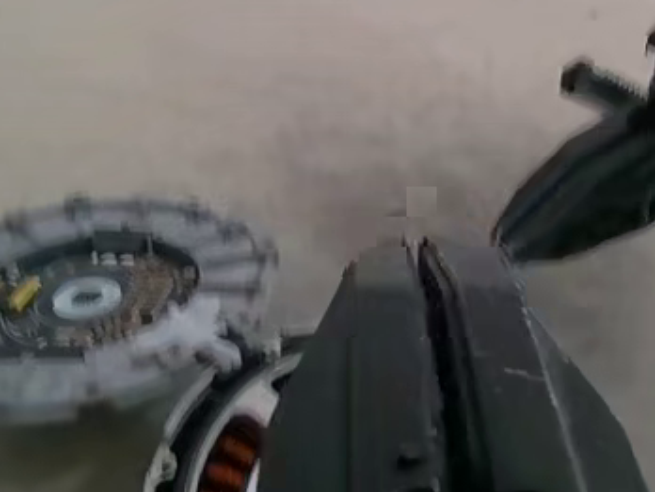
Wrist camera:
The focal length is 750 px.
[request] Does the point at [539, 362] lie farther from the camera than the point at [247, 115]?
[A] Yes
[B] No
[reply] [B] No
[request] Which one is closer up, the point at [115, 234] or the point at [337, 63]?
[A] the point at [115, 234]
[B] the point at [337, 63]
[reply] [A] the point at [115, 234]
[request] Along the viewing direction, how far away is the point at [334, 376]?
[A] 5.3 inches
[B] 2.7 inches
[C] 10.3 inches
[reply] [B] 2.7 inches
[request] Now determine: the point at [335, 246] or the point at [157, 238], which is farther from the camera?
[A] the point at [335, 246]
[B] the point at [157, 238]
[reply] [A] the point at [335, 246]
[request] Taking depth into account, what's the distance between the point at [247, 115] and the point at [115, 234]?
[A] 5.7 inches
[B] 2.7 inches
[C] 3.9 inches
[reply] [C] 3.9 inches
